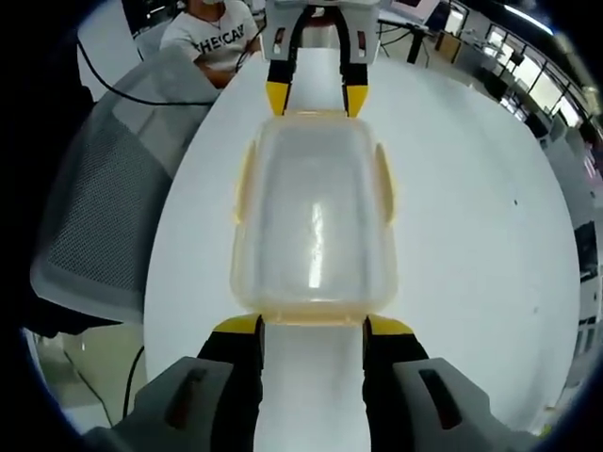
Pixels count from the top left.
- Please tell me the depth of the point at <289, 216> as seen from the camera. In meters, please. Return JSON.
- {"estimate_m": 0.180}
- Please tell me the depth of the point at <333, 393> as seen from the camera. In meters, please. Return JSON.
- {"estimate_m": 0.146}
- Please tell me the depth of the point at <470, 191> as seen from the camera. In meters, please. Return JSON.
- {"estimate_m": 0.226}
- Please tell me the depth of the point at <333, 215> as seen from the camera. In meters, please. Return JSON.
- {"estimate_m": 0.180}
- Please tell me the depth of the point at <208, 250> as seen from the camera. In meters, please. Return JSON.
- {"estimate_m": 0.199}
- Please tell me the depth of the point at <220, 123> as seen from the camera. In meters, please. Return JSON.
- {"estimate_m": 0.274}
